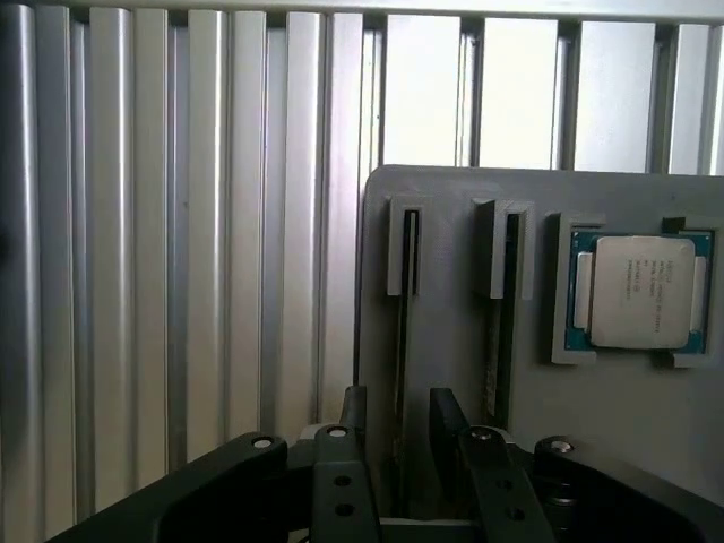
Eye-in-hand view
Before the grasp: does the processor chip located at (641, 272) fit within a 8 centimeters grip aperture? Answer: Yes
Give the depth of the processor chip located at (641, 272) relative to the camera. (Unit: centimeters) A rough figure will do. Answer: Maybe 16 centimeters.
